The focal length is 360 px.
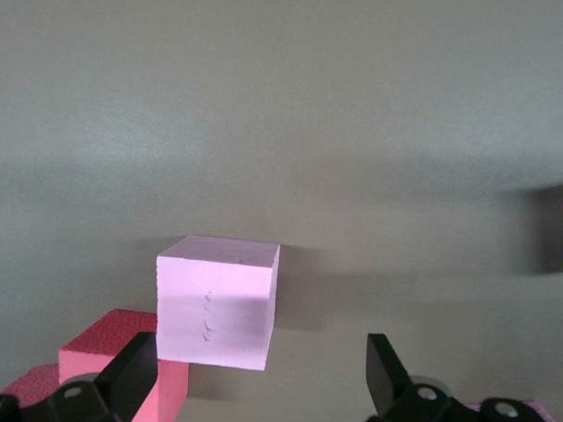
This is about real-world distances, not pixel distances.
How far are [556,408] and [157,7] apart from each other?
39.0cm

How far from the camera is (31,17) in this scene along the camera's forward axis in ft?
0.773

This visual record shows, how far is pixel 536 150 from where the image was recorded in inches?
9.00

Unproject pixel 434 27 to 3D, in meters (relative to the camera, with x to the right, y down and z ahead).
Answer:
(0.095, -0.115, 0.222)

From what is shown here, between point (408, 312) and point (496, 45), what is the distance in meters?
0.182

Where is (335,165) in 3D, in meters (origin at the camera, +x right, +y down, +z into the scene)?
(0.036, -0.030, 0.237)

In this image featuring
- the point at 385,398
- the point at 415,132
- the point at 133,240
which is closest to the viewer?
the point at 385,398

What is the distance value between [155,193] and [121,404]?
154mm

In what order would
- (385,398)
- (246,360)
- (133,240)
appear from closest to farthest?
1. (385,398)
2. (246,360)
3. (133,240)

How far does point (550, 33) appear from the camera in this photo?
8.63 inches

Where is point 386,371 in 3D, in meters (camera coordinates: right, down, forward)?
(0.035, 0.054, 0.119)

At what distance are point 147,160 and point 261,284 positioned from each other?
12.1 cm

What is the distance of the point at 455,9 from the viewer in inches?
8.68

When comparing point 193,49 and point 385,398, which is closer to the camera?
point 385,398

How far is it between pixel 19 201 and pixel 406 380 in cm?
27.4

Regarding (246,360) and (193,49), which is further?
(193,49)

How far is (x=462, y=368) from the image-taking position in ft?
0.826

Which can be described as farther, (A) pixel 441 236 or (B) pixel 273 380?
(B) pixel 273 380

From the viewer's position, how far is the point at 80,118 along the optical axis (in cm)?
24.3

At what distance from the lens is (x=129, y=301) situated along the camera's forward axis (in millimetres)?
259

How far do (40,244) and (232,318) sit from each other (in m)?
0.164

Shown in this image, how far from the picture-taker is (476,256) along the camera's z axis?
240 mm

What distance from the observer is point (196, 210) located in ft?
0.810
